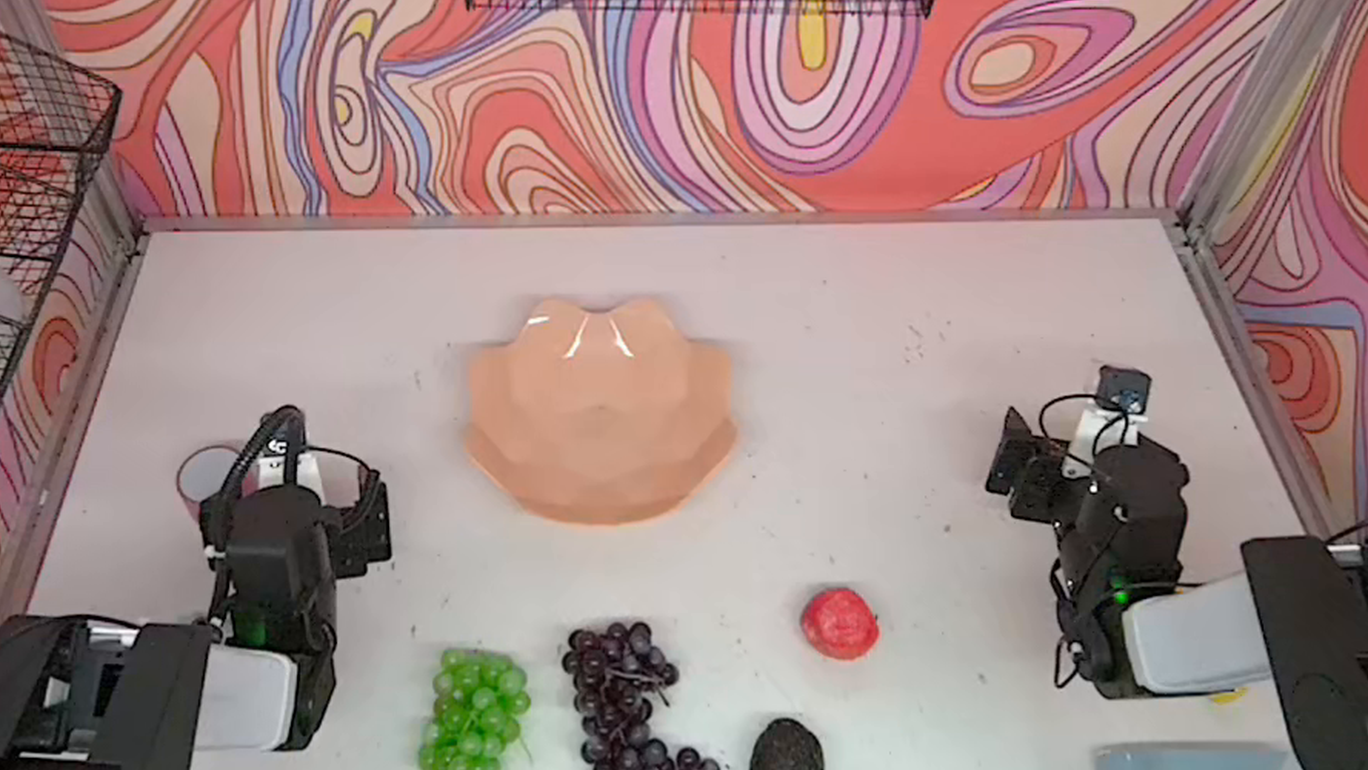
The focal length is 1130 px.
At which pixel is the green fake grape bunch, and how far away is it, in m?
(479, 695), 0.848 m
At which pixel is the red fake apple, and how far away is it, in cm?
(840, 624), 89.2 cm
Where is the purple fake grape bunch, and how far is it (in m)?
(617, 675), 0.862 m
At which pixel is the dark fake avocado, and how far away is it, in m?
(787, 761), 0.816 m
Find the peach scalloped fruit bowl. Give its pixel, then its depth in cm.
(580, 410), 107.6 cm
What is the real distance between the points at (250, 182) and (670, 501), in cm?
60.1
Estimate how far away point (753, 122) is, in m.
1.193
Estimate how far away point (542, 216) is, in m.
1.278
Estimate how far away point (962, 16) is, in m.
1.097
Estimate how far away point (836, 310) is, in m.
1.147
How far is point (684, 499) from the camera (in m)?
0.971
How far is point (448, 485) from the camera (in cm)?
104.6
